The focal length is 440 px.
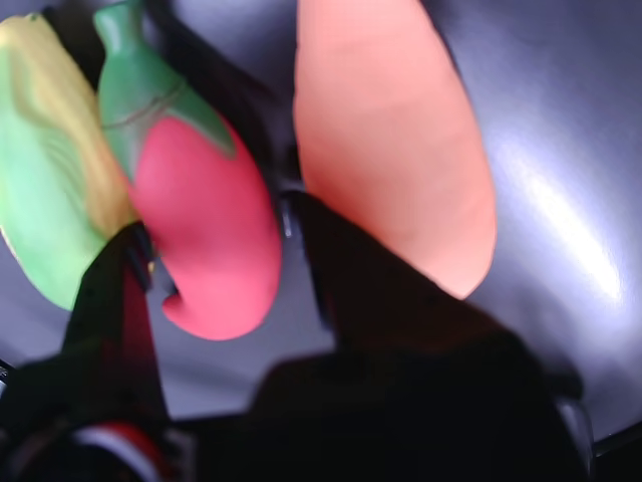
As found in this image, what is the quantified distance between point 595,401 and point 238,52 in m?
0.33

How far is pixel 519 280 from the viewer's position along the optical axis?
150 mm

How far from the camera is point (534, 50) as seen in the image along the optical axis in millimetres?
88

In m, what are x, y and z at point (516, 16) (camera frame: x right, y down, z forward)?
(0.050, -0.055, 0.082)

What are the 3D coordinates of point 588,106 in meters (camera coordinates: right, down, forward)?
(0.079, -0.039, 0.095)

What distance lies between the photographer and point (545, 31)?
3.28 inches

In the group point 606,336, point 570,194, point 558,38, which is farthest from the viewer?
point 606,336

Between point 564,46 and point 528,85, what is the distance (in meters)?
0.02

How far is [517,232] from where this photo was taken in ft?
0.43

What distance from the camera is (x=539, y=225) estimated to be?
12.9cm

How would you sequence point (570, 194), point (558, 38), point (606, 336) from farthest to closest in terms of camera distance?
1. point (606, 336)
2. point (570, 194)
3. point (558, 38)

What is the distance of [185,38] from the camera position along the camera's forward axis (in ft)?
0.33

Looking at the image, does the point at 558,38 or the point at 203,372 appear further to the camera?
the point at 203,372

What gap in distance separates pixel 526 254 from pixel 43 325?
0.825ft

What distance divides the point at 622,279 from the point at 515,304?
2.18 inches

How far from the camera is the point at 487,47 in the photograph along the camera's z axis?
90 millimetres

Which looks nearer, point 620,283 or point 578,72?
point 578,72

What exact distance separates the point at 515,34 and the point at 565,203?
6.2cm

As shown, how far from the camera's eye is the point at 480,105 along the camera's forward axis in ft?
0.34

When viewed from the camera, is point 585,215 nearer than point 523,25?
No

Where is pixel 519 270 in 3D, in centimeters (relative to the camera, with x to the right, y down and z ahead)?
(7.8, 1.0, 14.6)

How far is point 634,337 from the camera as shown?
185 millimetres

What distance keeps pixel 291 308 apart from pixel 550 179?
0.353 feet
